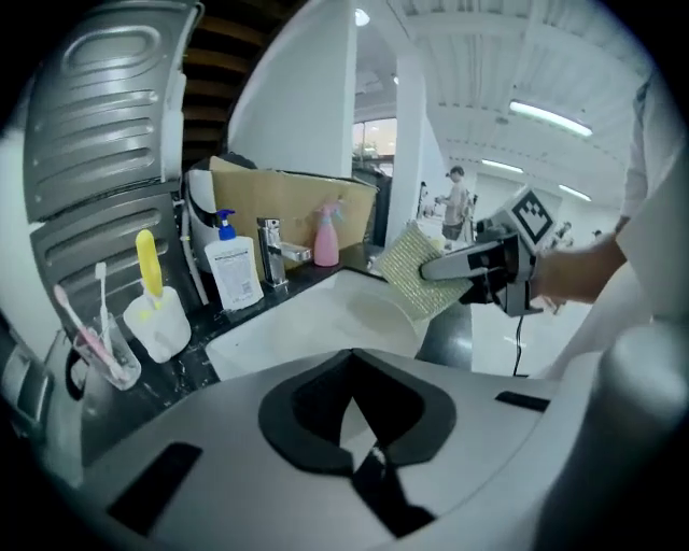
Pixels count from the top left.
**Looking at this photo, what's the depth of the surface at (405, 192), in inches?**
57

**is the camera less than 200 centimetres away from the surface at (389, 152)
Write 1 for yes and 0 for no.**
0

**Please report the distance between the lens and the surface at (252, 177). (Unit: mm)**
373

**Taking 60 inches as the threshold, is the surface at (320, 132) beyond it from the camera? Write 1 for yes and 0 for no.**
0

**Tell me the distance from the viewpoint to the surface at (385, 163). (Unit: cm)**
406

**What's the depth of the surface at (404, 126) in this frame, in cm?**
118

